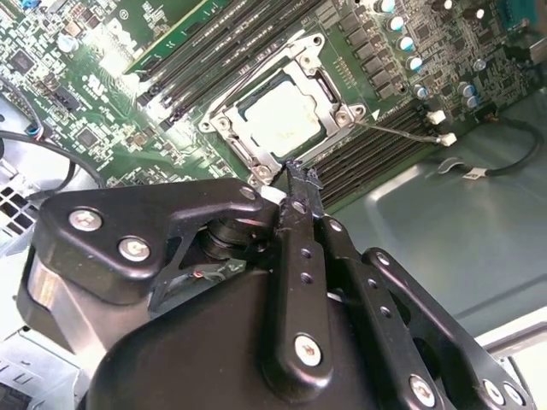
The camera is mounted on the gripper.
Q: Give me the range from the camera to the surface at (410, 346). Answer in centimeters.
A: 7.5 cm
Q: Tell me the distance from the viewpoint to the surface at (439, 243). Answer in centimeters.
A: 20.3 cm
Q: farther from camera: the surface at (71, 329) or the cpu cover at (226, 114)?
A: the cpu cover at (226, 114)
